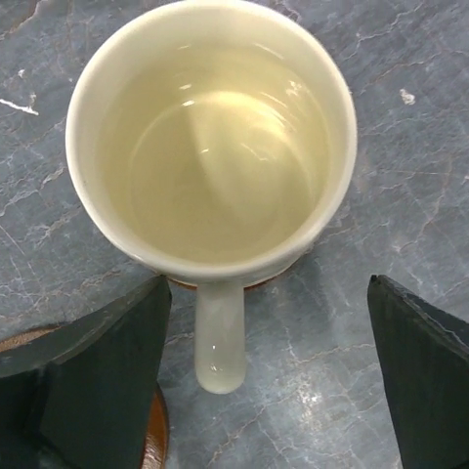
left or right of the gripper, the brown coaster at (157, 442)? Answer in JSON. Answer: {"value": "left"}
